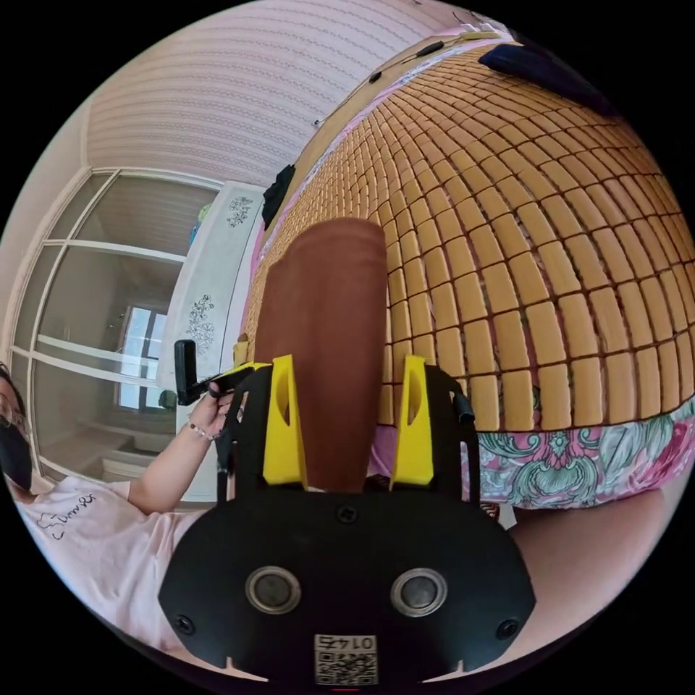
From the viewpoint of this photo, the point at column 402, row 245 is 21 cm away.
Taking depth into account, the point at column 175, row 418 and the point at column 507, row 234 are 182 cm apart.
Of the point at column 175, row 418 and the point at column 386, row 218, the one nearer the lens is the point at column 386, row 218.
